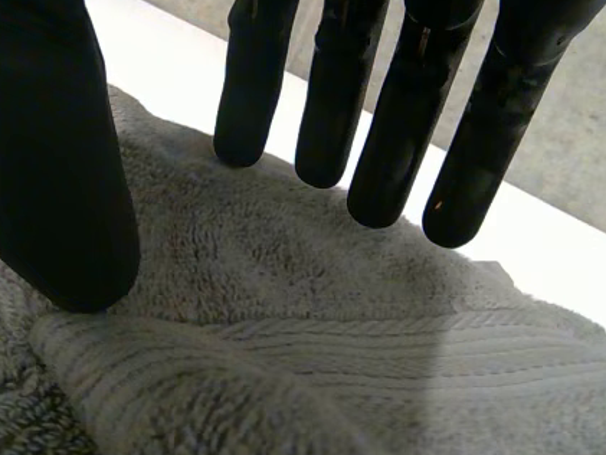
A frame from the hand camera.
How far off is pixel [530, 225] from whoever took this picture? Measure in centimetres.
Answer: I'd say 49.5 centimetres.
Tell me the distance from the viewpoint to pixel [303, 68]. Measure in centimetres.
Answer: Approximately 61.9 centimetres.
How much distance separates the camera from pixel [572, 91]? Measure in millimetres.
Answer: I'd estimate 538 millimetres.
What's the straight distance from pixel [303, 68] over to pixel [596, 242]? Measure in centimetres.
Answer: I get 33.3 centimetres.
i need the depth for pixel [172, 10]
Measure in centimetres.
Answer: It's about 65.3 centimetres away.
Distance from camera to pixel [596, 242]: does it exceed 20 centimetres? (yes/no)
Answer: yes
